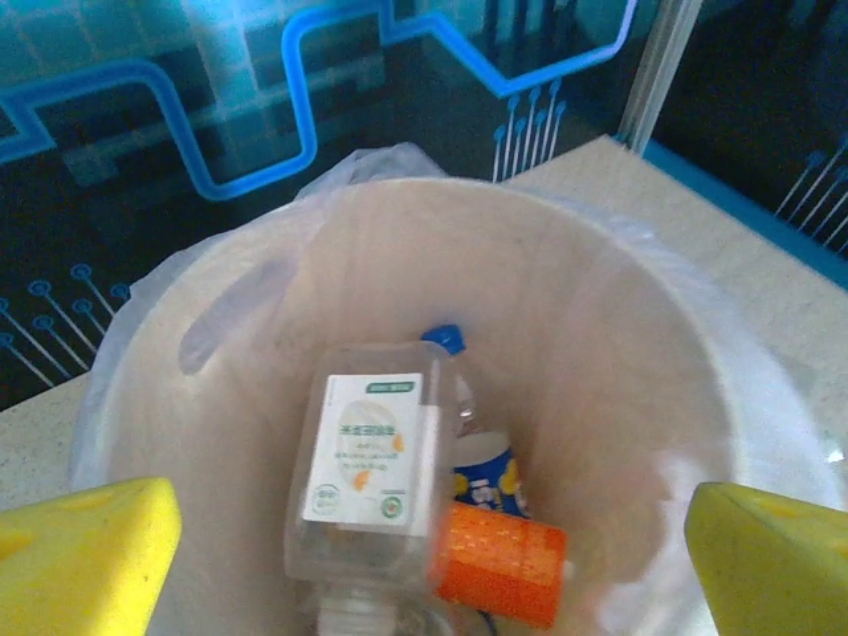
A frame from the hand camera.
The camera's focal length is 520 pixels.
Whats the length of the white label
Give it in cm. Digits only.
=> 8.4
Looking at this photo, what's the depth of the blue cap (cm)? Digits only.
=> 37.2
